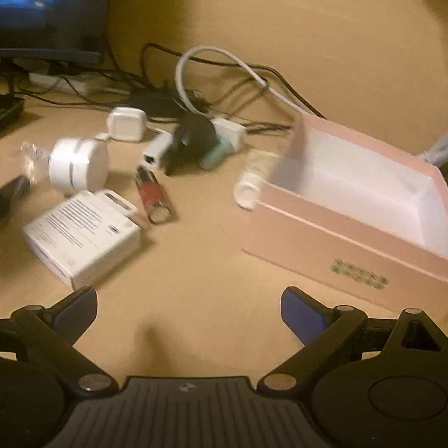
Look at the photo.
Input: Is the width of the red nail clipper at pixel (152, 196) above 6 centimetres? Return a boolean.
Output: false
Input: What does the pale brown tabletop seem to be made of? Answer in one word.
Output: Wood
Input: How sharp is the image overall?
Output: The image is somewhat soft and blurry, with little fine detail.
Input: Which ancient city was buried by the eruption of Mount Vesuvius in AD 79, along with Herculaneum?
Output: The Roman city of Pompeii was buried by the eruption.
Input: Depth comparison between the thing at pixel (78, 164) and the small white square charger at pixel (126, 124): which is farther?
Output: small white square charger
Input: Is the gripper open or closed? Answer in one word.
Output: Open
